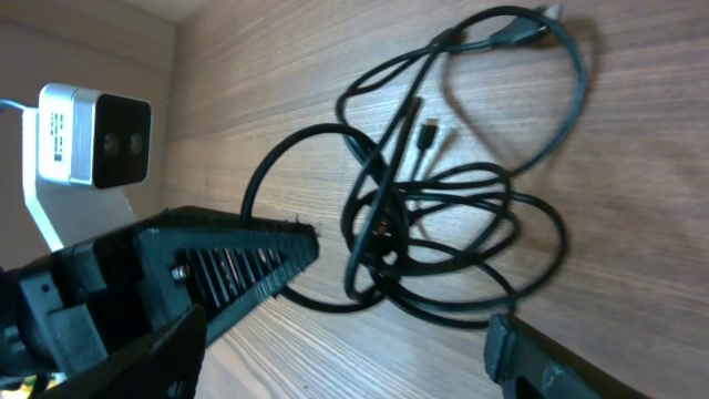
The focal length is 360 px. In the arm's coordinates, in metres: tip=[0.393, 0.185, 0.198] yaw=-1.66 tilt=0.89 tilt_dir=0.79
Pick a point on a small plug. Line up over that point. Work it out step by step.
Small plug: pixel (525, 32)
Spot straight below the gripper: (560, 272)
Gap right in the image ~ -0.014 m
Gap up in the image ~ 0.175 m
Image right, in the arm's axes = (cos(yaw), sin(yaw)) = (cos(-1.66), sin(-1.66)) = (-0.089, -0.996)
Image up, in the arm's axes = (-sin(yaw), cos(yaw)) = (0.996, -0.089)
Move = gap right * image right + gap up * image up = -0.014 * (-0.089, -0.996) + 0.175 * (0.996, -0.089) = (0.176, -0.002) m
Target = tip + move = (0.393, 0.185) + (0.176, -0.002) = (0.569, 0.183) m
Length of the move = sqrt(0.176**2 + (-0.002)**2) = 0.176 m
Lined up before moving (within 0.02 m)? 0.176 >= 0.02, so no
